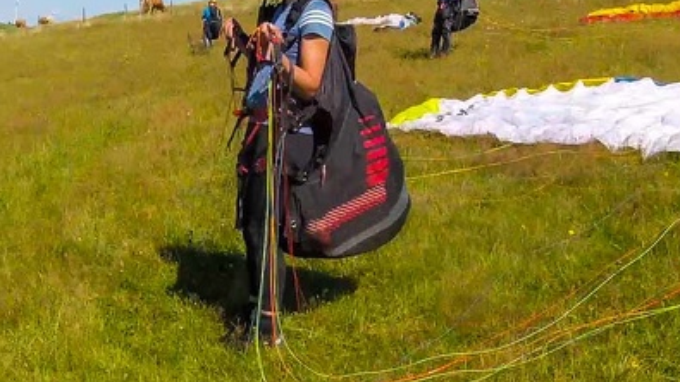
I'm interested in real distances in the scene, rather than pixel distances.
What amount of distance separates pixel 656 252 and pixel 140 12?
48.4m

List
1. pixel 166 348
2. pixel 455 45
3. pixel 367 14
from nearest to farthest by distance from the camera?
1. pixel 166 348
2. pixel 455 45
3. pixel 367 14

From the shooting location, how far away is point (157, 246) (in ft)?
22.1

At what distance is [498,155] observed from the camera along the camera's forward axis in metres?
8.66

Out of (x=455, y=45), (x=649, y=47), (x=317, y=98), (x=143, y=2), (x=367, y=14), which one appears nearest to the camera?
(x=317, y=98)

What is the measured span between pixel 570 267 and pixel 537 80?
25.6 feet

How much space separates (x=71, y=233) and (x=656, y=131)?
5.96 metres

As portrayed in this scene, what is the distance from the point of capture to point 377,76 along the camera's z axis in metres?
14.3

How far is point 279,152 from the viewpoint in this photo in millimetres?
4195

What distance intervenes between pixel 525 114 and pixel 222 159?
3.80 m

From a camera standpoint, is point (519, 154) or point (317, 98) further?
point (519, 154)

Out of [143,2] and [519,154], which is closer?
[519,154]

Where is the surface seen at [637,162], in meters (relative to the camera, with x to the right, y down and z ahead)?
(2.93, -0.28, 7.77)

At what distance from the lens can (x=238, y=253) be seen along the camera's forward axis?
6499mm

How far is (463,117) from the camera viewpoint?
10095 millimetres

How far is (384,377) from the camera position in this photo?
4322mm

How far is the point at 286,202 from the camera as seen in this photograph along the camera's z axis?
13.9ft

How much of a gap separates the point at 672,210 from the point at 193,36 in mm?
23212

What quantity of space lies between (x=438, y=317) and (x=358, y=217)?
3.64ft

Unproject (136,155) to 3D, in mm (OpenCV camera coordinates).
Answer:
(-2539, -445, 9867)

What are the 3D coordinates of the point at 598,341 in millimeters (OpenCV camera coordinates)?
(1452, 845, 4471)

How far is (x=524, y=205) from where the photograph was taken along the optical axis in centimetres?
691
